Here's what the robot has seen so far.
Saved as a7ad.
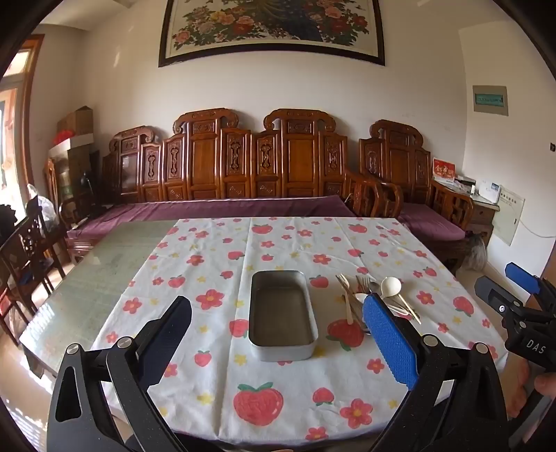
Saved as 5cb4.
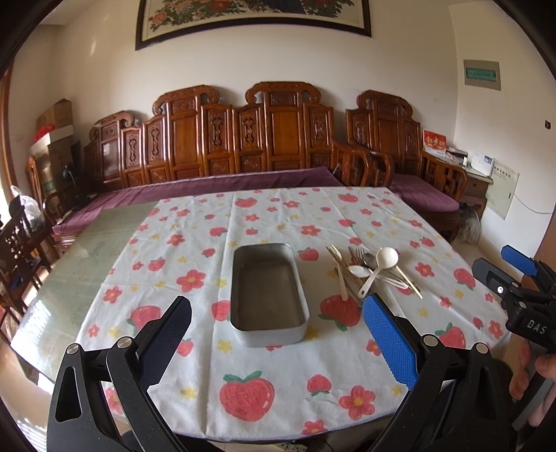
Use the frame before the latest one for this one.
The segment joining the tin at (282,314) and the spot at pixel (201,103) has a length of 1.59 meters.
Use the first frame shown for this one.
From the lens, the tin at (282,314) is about 0.45 meters away.
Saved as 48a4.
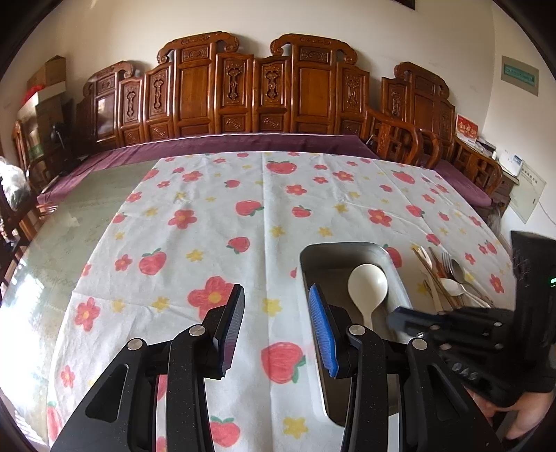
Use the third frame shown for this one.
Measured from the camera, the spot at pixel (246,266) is 0.30 meters away.
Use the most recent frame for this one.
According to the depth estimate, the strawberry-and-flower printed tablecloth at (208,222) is 0.37 meters from the camera.
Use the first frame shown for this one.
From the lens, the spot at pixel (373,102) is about 1.33 meters away.
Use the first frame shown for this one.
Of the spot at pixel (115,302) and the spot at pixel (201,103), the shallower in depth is the spot at pixel (115,302).
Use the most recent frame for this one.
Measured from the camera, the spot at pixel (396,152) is 0.84 meters away.
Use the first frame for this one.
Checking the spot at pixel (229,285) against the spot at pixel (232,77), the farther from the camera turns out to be the spot at pixel (232,77).
